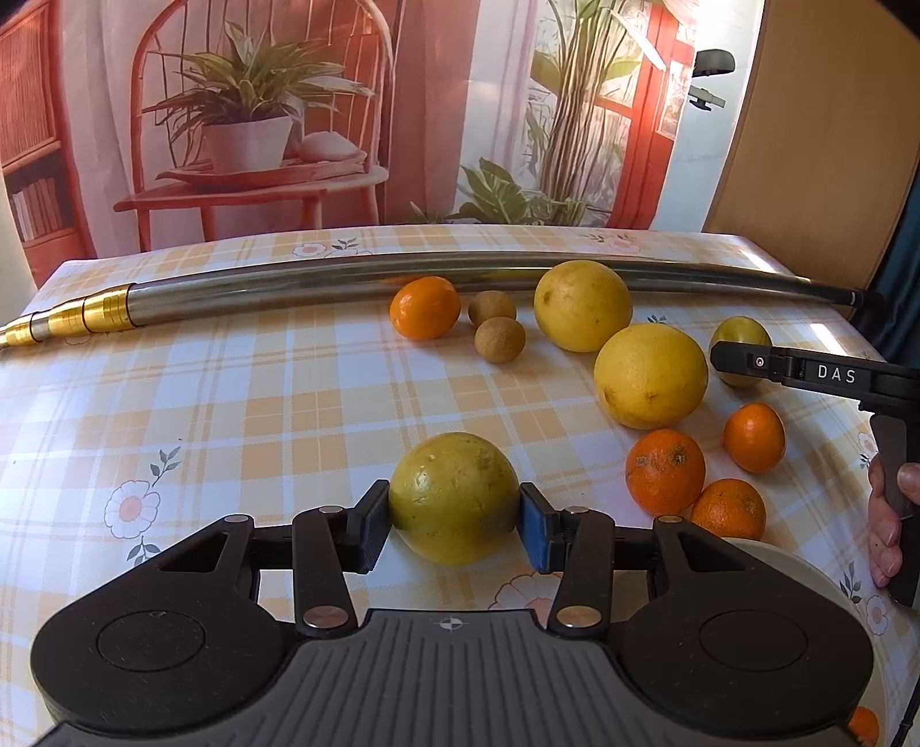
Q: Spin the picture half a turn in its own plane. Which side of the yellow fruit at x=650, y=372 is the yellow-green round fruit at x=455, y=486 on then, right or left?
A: Right
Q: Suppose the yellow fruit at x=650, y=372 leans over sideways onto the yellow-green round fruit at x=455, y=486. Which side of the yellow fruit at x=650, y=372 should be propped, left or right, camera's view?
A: Left
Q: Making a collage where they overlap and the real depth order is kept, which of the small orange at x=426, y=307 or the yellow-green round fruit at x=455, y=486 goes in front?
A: The yellow-green round fruit
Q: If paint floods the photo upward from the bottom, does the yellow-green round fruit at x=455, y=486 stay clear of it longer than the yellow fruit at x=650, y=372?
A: No
